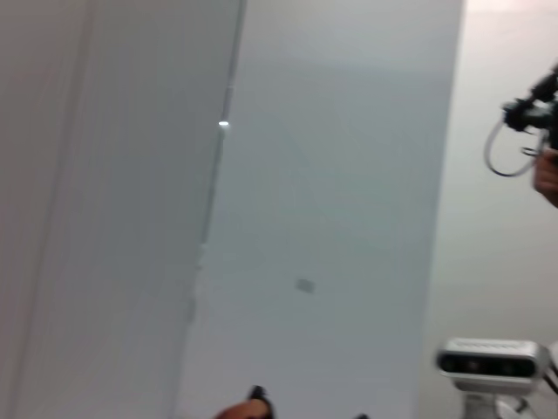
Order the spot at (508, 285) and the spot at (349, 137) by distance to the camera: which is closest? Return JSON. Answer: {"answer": "spot at (349, 137)"}
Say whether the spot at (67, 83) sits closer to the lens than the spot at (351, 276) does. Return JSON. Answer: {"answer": true}
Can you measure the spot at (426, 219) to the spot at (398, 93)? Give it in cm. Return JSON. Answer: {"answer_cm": 22.1}
